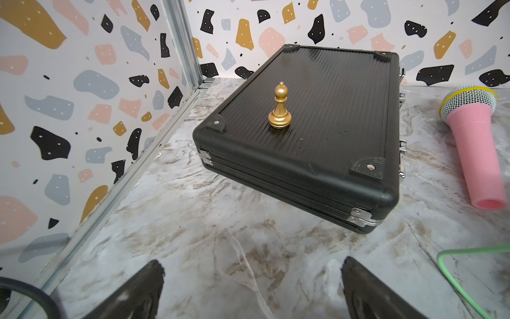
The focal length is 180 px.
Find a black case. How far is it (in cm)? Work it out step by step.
Pixel: (304, 124)
Opposite edges: (240, 85), (403, 154)
Span in pixels = √((403 - 240)² + (154 - 85)²) = 177 px
Real span ≈ 20.5 cm
Depth = focal length × real span / span in pixels = 180 × 20.5 / 177 = 20.8 cm
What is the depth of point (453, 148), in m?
0.233
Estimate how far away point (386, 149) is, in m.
0.161
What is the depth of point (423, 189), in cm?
20.1
